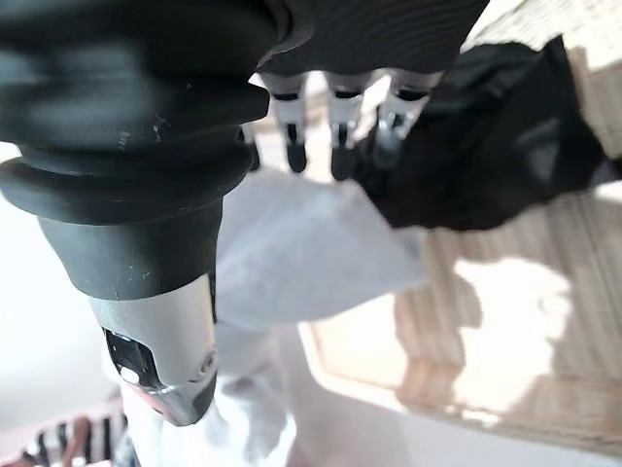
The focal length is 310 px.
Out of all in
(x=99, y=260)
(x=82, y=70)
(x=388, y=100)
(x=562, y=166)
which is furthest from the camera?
(x=562, y=166)

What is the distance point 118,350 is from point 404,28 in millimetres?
117

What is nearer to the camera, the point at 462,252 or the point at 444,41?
the point at 444,41

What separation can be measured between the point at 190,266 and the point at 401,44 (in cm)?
8.5

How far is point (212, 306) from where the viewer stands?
0.110 metres

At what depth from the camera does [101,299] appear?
8.0 cm

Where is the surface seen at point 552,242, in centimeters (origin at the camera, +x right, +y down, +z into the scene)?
(21.7, -0.5, 26.0)

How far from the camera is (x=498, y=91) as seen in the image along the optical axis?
0.257 m

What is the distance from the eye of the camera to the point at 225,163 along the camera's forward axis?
6.9cm

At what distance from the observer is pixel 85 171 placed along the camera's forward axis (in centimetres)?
5.7

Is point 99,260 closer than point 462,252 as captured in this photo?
Yes

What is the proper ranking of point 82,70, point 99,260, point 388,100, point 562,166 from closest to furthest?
point 82,70 < point 99,260 < point 388,100 < point 562,166

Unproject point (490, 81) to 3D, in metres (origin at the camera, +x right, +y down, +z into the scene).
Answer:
(0.162, -0.139, 0.256)

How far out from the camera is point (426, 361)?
357 millimetres

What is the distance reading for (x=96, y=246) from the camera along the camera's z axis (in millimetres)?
70

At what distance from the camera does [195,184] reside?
64 millimetres

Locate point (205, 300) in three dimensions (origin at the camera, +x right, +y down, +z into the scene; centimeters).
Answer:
(-3.0, 1.7, 10.1)

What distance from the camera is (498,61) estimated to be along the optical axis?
0.822 feet

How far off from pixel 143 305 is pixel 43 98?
1.98 inches

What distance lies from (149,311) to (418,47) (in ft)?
0.343

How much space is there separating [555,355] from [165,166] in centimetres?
35.1

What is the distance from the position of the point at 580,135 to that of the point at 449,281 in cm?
16.1
